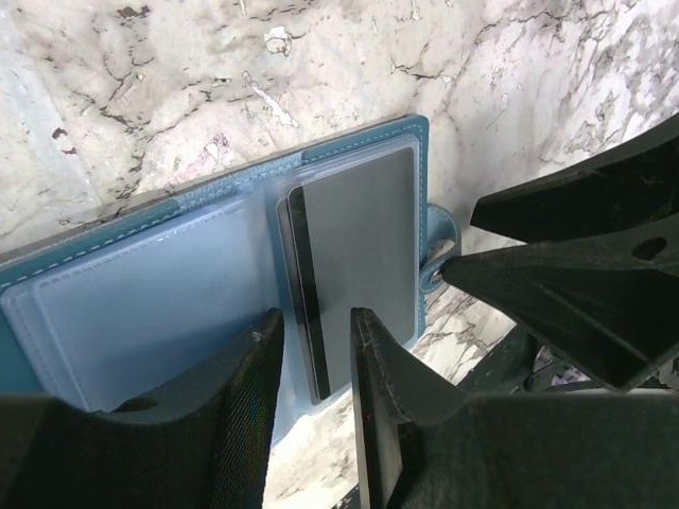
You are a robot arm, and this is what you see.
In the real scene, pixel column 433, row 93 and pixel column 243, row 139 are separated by 3 in, point to point.
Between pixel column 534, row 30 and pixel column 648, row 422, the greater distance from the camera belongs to pixel column 534, row 30.
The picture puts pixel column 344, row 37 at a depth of 6 in.
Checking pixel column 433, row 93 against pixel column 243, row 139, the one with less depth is pixel column 243, row 139.
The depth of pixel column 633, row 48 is 12 in.
